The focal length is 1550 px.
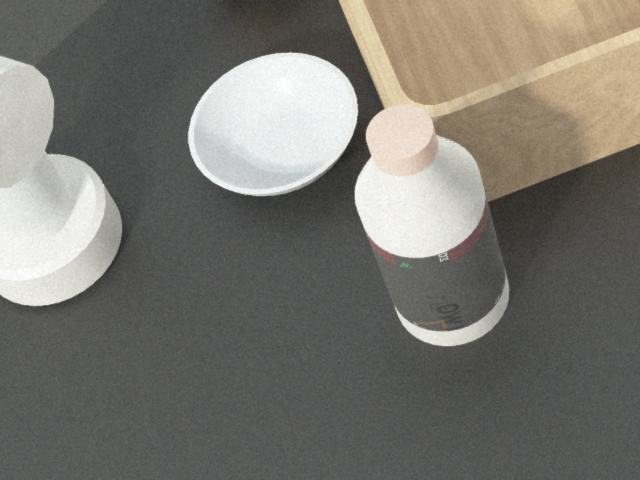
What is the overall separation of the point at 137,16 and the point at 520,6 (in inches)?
9.35

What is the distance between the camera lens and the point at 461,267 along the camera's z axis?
724 millimetres

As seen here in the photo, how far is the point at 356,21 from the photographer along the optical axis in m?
0.80

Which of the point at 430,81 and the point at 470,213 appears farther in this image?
the point at 430,81

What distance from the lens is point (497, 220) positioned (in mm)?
813

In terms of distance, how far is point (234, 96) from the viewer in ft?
2.89

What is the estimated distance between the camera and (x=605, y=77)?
0.77 meters

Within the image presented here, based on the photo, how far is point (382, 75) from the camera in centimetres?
77.7

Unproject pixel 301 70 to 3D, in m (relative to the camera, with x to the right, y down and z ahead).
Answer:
(-0.010, -0.096, 0.875)

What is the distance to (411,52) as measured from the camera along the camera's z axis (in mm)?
884

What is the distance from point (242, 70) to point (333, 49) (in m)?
0.06

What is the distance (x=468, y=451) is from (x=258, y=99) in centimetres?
25.2

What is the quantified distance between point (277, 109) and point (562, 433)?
26.0 cm

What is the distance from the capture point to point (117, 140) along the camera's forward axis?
904 millimetres

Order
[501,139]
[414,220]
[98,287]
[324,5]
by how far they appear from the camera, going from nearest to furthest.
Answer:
[414,220] → [501,139] → [98,287] → [324,5]

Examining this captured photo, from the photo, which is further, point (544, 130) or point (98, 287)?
point (98, 287)

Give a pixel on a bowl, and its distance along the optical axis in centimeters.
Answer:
[273,124], 87.8 centimeters

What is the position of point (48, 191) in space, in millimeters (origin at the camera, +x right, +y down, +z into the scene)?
(-142, -25, 813)
